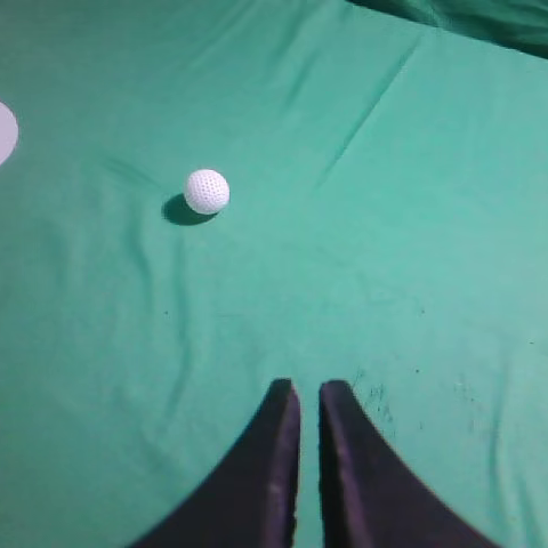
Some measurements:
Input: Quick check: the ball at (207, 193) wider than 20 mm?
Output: Yes
